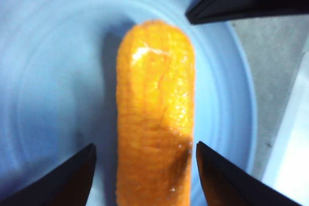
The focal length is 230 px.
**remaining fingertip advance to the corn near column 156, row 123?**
around 7 millimetres

